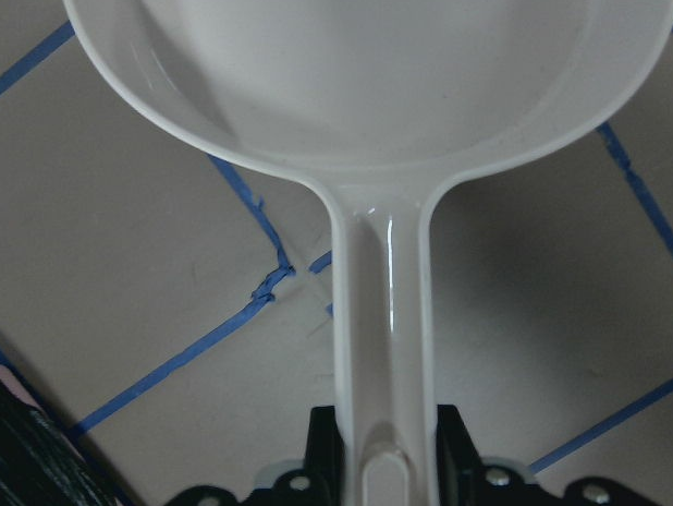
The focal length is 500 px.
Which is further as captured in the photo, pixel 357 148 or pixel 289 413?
pixel 289 413

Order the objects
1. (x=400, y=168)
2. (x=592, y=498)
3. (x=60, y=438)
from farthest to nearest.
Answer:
(x=60, y=438)
(x=400, y=168)
(x=592, y=498)

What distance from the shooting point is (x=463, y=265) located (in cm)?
37.9

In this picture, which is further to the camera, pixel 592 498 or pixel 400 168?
pixel 400 168

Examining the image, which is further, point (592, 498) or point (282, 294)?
point (282, 294)

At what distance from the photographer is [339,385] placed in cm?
14.6

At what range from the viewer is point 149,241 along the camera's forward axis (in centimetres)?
37.9

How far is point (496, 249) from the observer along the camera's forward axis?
37.7 centimetres

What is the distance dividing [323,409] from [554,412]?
1.039 feet

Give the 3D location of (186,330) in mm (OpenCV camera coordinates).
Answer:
(-115, 60, 391)

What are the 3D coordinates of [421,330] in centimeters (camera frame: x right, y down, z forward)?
(2.5, 2.3, 14.7)

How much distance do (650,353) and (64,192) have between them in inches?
18.17

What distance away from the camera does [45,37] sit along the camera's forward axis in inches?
13.99

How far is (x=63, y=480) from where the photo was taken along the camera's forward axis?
1.219ft

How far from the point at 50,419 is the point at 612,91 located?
1.437 ft

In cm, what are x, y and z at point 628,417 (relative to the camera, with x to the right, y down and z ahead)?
(23.3, 13.1, 39.8)

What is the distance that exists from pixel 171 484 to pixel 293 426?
0.371ft

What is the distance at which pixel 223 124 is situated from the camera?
204mm

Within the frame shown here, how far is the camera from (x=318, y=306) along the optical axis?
38.6cm

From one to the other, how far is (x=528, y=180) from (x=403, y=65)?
19.2cm

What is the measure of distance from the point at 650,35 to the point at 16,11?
38.7 cm

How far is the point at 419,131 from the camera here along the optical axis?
21.3 cm

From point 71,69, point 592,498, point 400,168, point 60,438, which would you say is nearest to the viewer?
point 592,498
